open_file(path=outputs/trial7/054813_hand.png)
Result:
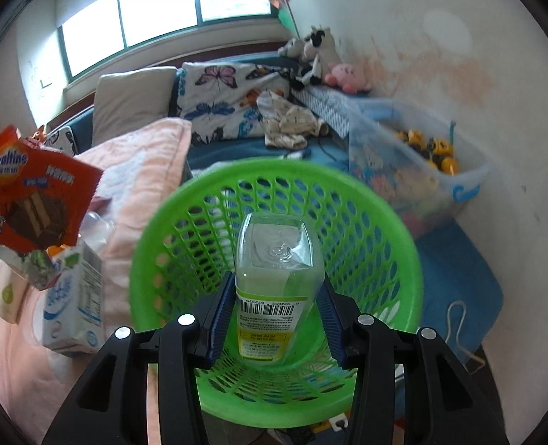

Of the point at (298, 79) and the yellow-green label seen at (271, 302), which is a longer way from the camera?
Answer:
The point at (298, 79).
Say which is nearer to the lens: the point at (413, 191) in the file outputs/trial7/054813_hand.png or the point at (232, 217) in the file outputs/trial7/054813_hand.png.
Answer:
The point at (232, 217) in the file outputs/trial7/054813_hand.png.
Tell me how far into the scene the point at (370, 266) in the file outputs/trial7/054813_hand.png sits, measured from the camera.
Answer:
Roughly 243 millimetres.
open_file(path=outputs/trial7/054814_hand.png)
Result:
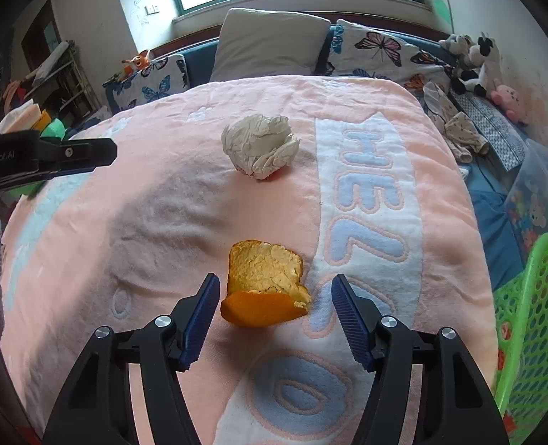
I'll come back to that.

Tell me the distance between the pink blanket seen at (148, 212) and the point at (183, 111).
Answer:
Roughly 221 millimetres.
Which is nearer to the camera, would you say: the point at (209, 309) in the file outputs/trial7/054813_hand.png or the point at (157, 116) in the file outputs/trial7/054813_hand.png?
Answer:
The point at (209, 309) in the file outputs/trial7/054813_hand.png.
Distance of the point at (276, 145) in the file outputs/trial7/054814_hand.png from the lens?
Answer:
Roughly 156 millimetres.
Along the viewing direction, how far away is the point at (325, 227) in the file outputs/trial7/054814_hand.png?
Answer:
Roughly 149 millimetres.
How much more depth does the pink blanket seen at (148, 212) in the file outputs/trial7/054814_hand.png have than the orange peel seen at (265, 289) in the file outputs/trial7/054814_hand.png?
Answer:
Roughly 79 millimetres.
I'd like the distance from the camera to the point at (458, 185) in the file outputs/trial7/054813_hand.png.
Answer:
Roughly 340 millimetres.
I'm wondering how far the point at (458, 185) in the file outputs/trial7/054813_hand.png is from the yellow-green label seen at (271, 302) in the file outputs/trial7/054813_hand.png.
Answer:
Roughly 472 millimetres.
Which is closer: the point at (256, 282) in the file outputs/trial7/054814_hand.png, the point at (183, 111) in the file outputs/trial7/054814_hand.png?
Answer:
The point at (256, 282) in the file outputs/trial7/054814_hand.png.
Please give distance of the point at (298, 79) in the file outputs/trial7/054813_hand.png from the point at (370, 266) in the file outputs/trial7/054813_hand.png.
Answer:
Roughly 1078 millimetres.
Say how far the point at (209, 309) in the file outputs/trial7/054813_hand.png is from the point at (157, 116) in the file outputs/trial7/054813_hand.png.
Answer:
Roughly 1165 millimetres.
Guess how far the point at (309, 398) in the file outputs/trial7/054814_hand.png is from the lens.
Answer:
Roughly 89 millimetres.
